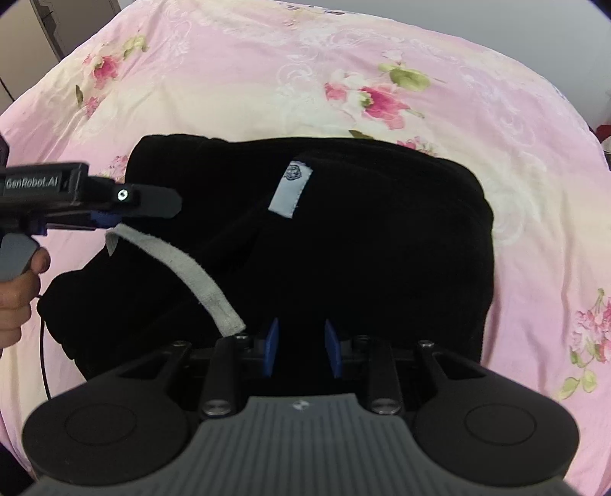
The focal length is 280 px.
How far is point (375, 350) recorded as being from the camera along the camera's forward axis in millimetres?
84

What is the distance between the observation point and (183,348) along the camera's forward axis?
8.3cm

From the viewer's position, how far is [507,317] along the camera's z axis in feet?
0.643

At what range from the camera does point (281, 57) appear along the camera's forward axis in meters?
0.345

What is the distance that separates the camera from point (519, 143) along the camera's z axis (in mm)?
256

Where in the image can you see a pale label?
(290, 189)

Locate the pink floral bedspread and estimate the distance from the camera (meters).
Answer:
(229, 76), 0.335 meters

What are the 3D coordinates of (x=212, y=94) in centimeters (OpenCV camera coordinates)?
(-12.0, -21.4, 31.9)

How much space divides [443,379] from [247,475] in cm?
5.3

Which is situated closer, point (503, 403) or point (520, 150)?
point (503, 403)

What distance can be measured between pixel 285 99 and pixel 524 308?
0.334m

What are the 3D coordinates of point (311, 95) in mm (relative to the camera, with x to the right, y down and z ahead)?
(9, -190, 299)

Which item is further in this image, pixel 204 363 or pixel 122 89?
pixel 122 89

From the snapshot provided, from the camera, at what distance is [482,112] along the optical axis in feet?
0.901

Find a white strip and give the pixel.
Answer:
(183, 267)

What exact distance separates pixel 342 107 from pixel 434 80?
150 millimetres

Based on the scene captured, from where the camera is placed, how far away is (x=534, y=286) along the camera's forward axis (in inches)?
7.97

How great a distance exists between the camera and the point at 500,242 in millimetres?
222

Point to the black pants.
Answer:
(382, 236)

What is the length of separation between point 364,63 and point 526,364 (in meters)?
0.405

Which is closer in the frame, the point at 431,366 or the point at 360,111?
the point at 431,366
